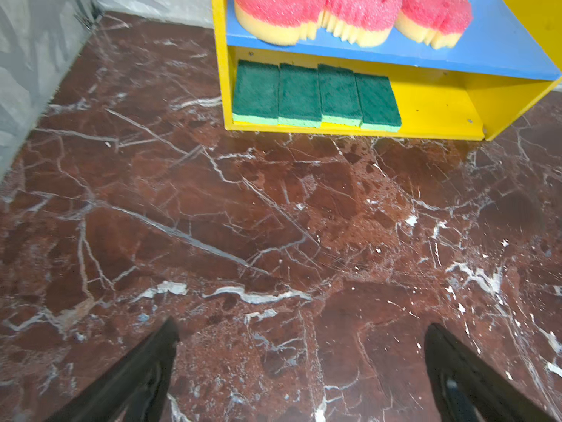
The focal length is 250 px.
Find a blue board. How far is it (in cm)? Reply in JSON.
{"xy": [498, 49], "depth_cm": 38.0}
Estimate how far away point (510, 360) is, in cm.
31.9
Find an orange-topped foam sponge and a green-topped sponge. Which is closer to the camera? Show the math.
Orange-topped foam sponge: at (362, 5), depth ≈ 29.0 cm
Green-topped sponge: at (256, 79), depth ≈ 42.2 cm
Depths: 29.0 < 42.2
Answer: orange-topped foam sponge
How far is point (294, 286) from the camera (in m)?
0.315
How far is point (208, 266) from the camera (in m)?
0.308
